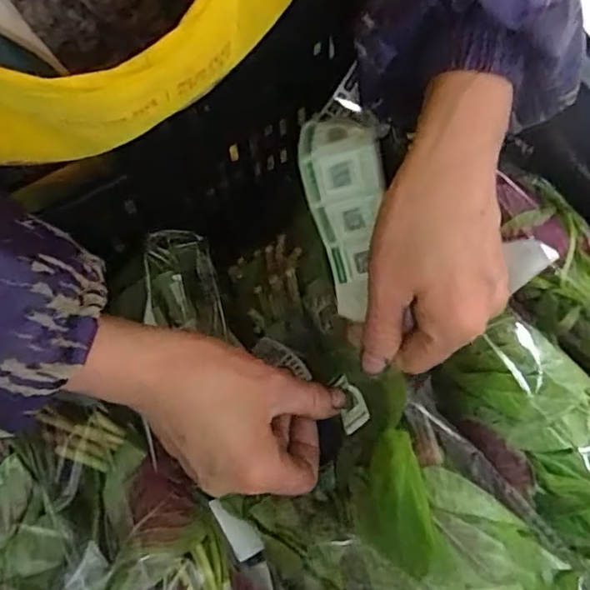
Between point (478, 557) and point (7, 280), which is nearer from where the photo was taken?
point (7, 280)

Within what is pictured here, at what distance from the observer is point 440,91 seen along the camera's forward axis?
0.25 metres

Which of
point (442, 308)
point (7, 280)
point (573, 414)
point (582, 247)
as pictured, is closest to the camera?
point (7, 280)

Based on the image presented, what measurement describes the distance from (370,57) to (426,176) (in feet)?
0.20

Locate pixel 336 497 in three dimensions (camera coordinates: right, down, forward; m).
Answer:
(0.023, 0.112, 0.336)

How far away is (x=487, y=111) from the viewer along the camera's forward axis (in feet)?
0.81

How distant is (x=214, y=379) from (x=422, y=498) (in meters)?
0.12

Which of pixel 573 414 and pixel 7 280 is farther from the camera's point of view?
pixel 573 414

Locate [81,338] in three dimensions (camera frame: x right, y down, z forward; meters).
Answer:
(-0.089, 0.018, 0.251)

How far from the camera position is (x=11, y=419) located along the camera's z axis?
0.25 m

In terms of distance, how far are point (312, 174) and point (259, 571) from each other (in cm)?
21.5

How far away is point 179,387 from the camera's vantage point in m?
0.28

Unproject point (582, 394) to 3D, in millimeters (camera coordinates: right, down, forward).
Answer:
(141, 49, 295)

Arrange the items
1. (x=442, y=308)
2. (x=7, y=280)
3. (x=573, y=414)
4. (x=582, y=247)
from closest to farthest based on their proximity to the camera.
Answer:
(x=7, y=280) → (x=442, y=308) → (x=573, y=414) → (x=582, y=247)

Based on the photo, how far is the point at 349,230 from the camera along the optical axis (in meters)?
0.31

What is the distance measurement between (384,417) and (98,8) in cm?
22.9

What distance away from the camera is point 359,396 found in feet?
1.09

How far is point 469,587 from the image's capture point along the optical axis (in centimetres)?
28.4

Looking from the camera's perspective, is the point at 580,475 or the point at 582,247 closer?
the point at 580,475

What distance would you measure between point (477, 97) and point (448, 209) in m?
0.04

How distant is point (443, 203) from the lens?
0.823ft

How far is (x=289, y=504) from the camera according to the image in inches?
12.53

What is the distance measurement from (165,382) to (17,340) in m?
0.07
